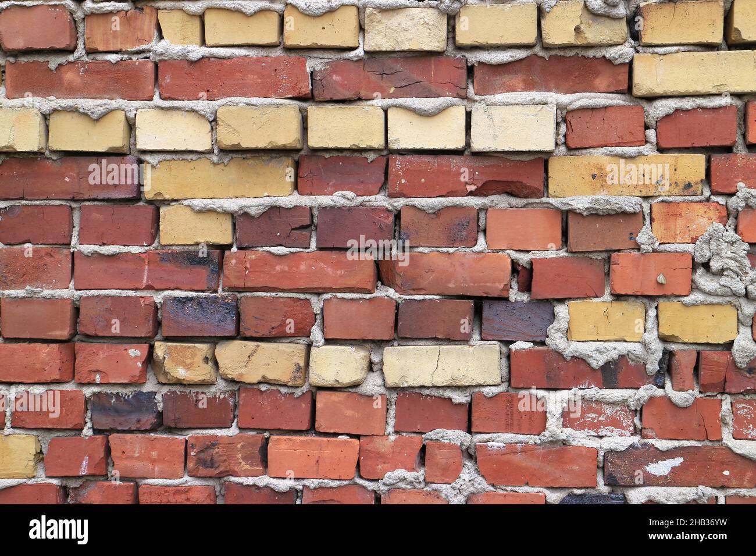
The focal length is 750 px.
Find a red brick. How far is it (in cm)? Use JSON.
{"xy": [297, 272], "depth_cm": 123.2}
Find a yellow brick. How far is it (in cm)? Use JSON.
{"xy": [627, 175], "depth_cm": 120.7}
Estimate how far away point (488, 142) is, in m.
1.202
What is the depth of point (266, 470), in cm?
124.8
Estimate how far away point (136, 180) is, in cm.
124.1
